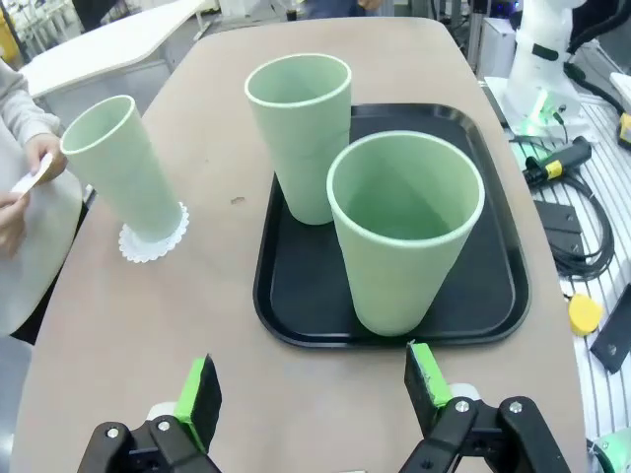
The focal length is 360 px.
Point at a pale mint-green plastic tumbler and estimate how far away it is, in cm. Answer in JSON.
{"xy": [299, 93], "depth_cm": 31.8}
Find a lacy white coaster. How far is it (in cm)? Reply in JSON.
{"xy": [136, 250], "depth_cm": 39.0}
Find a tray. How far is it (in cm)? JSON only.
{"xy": [303, 304], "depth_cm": 32.7}
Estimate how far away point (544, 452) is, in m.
0.069
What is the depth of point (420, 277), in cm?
19.5
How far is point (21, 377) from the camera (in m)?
1.146
